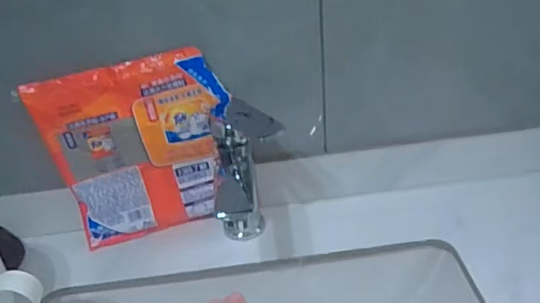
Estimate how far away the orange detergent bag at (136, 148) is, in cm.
56.6
